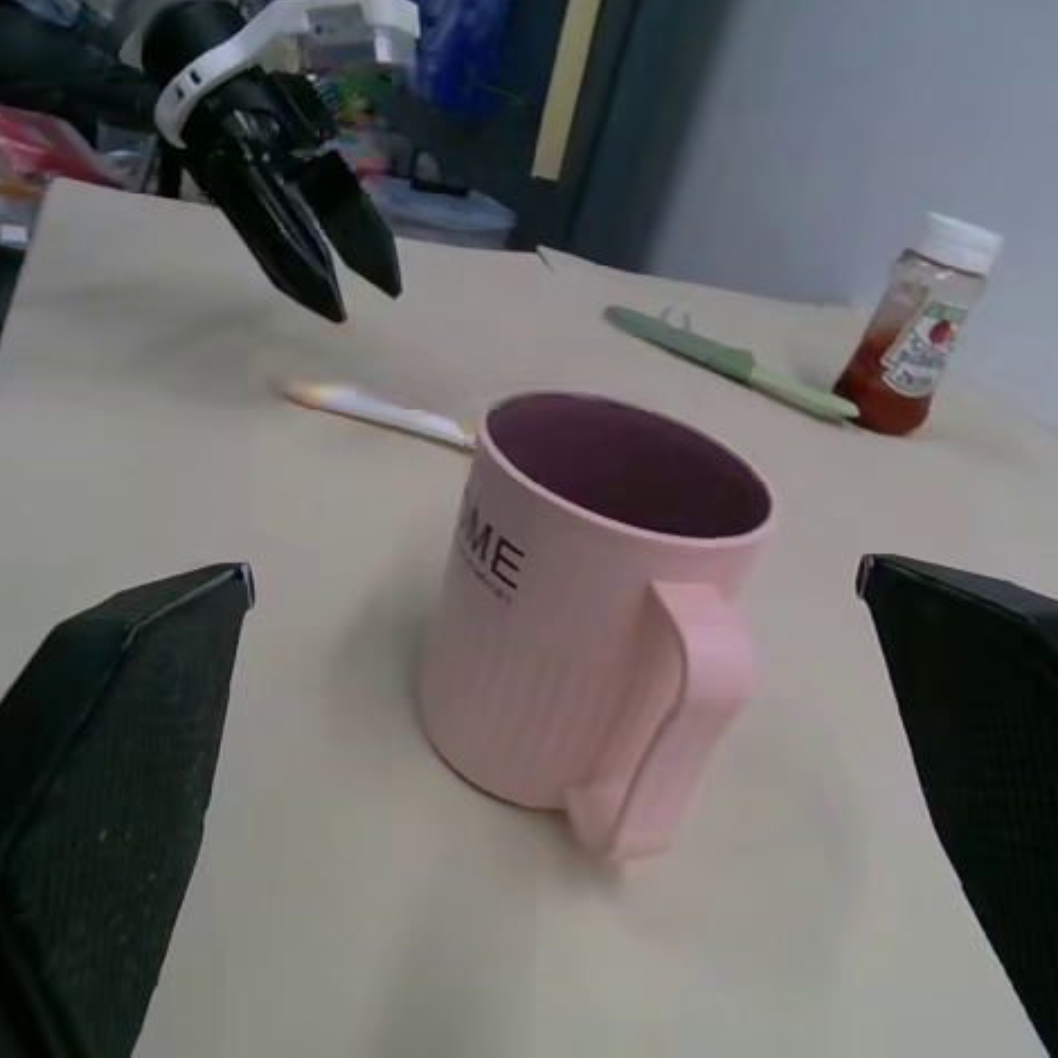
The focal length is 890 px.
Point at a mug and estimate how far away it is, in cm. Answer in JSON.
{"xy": [595, 597], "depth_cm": 20.5}
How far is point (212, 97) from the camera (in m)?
0.364
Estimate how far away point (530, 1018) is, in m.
0.196
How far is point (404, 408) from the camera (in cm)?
42.6
